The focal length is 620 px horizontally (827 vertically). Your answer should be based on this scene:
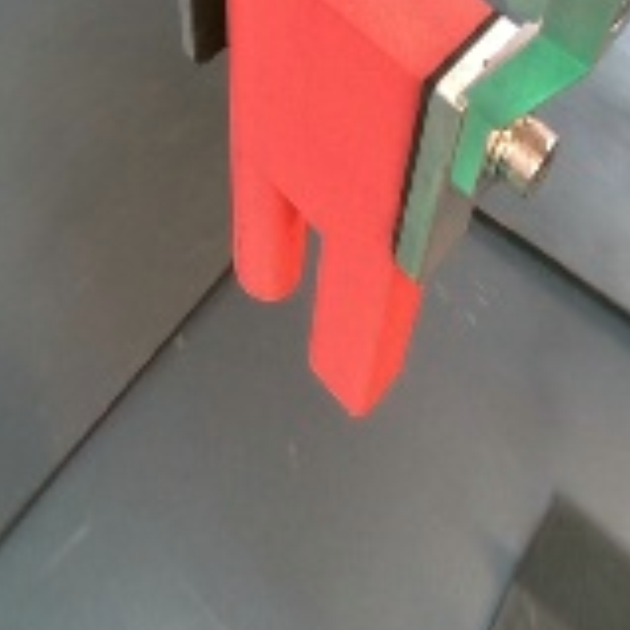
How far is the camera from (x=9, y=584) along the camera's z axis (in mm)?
311

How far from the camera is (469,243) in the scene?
0.412 meters

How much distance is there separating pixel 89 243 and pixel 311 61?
232 millimetres

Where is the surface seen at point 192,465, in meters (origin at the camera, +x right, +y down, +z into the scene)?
(-0.068, 0.062, 0.342)

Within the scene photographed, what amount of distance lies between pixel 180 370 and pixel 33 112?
0.135 m

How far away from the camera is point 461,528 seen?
13.15 inches

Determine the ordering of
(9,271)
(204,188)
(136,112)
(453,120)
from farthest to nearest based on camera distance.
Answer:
1. (204,188)
2. (136,112)
3. (9,271)
4. (453,120)

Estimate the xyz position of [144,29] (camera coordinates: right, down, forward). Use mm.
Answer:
(-99, -124, 347)

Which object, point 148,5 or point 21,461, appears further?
point 148,5

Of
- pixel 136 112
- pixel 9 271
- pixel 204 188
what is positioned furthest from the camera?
pixel 204 188

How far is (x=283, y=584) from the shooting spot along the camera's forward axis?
12.52 inches

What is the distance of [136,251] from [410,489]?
0.181 meters

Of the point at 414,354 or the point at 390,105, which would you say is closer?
the point at 390,105

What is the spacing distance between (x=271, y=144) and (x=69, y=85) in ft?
0.677

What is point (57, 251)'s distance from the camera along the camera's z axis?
0.323m

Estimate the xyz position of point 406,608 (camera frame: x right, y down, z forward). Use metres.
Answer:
(0.044, 0.107, 0.316)

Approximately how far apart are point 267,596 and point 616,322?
0.242 metres

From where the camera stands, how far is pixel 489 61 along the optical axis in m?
0.107

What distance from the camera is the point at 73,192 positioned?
32.6 centimetres

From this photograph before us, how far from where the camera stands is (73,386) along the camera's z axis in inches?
13.05

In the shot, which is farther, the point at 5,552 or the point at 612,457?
the point at 612,457

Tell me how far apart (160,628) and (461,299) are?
0.734ft

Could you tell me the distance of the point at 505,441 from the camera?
0.355 metres
